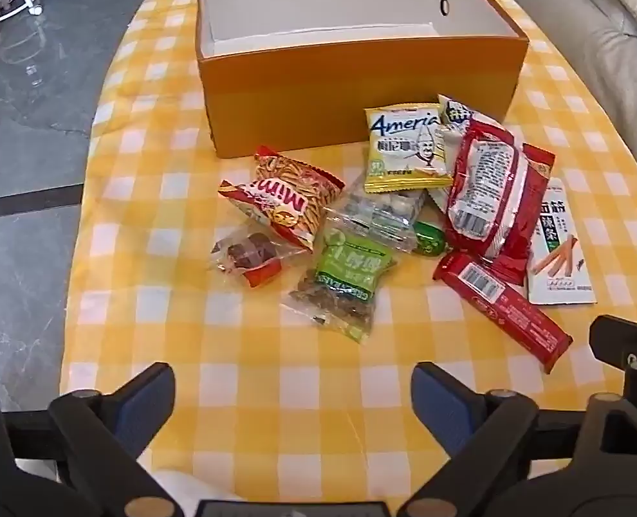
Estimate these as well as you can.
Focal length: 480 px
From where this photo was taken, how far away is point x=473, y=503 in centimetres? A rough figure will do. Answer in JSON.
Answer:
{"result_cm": 6}
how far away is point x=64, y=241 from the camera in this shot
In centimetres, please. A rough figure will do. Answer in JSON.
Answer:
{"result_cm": 86}
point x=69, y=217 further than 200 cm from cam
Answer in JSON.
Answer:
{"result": false}
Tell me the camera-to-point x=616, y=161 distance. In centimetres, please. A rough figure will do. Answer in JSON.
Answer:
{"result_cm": 44}
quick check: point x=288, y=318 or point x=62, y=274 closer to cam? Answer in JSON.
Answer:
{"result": "point x=288, y=318"}
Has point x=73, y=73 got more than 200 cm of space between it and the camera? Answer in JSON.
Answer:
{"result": false}
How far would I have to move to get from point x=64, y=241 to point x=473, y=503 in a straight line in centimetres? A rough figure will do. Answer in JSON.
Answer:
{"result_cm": 96}
